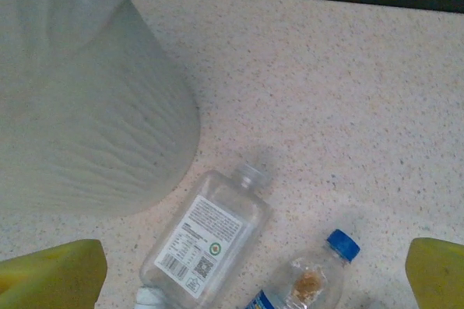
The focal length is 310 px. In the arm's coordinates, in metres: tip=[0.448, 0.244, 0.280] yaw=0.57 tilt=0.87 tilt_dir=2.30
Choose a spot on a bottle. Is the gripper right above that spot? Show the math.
Bottle: at (301, 293)
Where the gripper would land: (298, 263)
Offset right in the image ≈ 0.003 m
Offset up in the image ≈ -0.027 m
Image right, in the arm's axes = (cos(yaw), sin(yaw)) = (cos(0.57), sin(0.57)) = (0.842, 0.540)
Image up, in the arm's axes = (-sin(yaw), cos(yaw)) = (-0.540, 0.842)
Move = offset right · image right + offset up · image up = 0.003 · (0.842, 0.540) + (-0.027) · (-0.540, 0.842) = (0.017, -0.021) m
Target = tip + move = (0.448, 0.244) + (0.017, -0.021) = (0.465, 0.223) m
Length of the move = √(0.017² + (-0.021)²) = 0.027 m
Lined up (within 0.02 m)? 0.027 ≥ 0.02, so no
